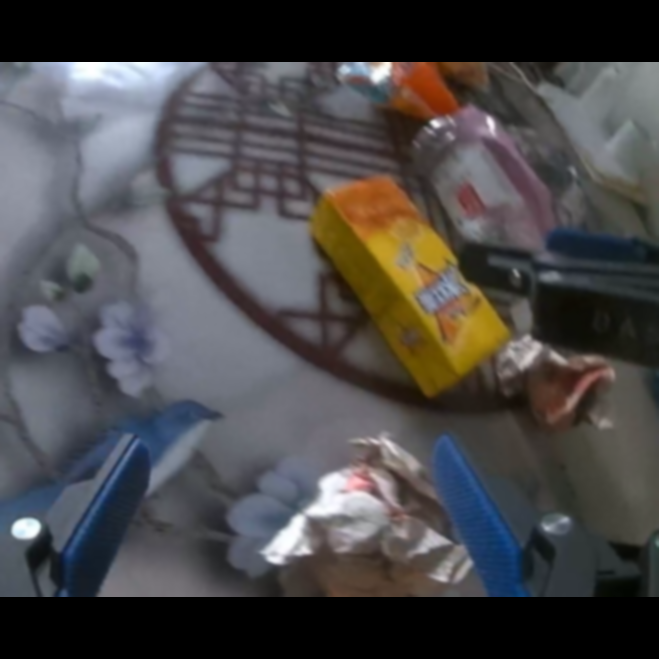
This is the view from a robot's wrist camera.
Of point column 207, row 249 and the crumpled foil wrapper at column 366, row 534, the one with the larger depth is point column 207, row 249.
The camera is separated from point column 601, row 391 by 23.6 cm.
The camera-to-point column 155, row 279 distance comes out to 23.1 cm.
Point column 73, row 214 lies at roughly 23.0 cm from the camera.
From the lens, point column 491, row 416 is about 26.3 cm away.
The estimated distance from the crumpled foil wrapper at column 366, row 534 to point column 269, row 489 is 6.6 cm.
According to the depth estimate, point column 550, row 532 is 7.2 cm from the camera.
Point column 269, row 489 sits 20.3 cm from the camera.
